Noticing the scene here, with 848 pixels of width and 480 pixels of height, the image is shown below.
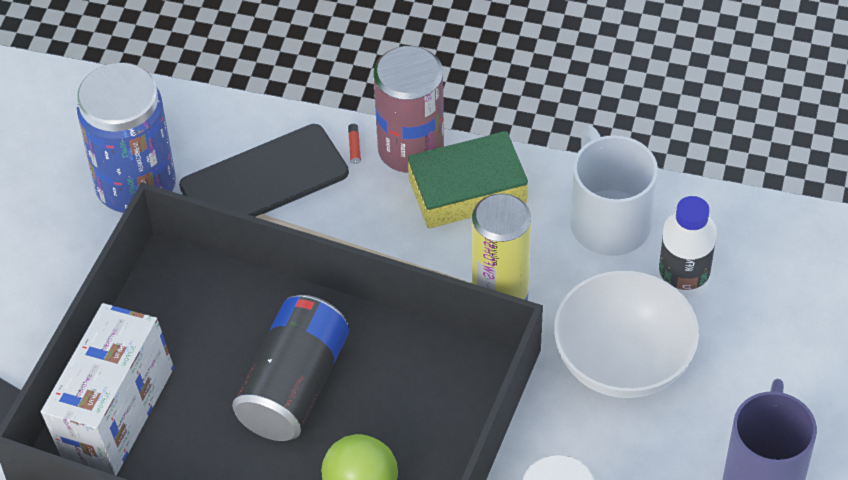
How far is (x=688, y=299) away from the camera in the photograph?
2048 mm

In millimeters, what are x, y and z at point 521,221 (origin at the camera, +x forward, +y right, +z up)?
(1935, 87, 16)

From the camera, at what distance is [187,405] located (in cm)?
198.6

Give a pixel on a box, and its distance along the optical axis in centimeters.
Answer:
(108, 388), 190.1 centimeters

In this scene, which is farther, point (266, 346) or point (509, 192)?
point (509, 192)

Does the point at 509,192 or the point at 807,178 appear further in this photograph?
the point at 807,178

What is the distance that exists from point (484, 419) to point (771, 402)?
0.266 meters

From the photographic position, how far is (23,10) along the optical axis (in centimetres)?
313.8

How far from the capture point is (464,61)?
3.067m

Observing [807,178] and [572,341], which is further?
[807,178]

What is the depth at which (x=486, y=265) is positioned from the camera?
196.5 centimetres

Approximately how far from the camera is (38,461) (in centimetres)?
188.3

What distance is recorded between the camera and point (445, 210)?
208.4 cm

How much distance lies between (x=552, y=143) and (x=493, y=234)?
3.489ft

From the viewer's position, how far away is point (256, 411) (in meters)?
1.926

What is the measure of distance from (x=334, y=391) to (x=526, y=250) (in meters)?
0.219

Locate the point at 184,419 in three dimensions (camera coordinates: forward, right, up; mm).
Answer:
(1977, -218, -163)

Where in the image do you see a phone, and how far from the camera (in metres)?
[270, 173], 2.134 metres

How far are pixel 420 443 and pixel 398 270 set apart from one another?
160mm
